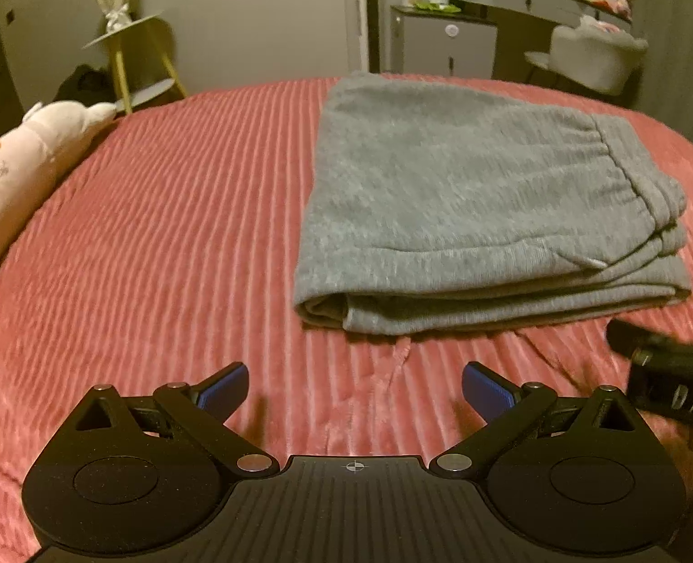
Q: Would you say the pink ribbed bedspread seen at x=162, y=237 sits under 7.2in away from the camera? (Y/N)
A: N.
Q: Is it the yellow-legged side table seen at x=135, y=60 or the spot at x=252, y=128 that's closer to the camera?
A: The spot at x=252, y=128.
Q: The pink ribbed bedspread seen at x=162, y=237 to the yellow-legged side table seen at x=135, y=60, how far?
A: About 189.1cm.
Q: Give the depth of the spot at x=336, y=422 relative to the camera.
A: About 15.4cm.
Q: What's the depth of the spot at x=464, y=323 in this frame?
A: About 17.8cm.
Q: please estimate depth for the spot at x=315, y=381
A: About 16.8cm.
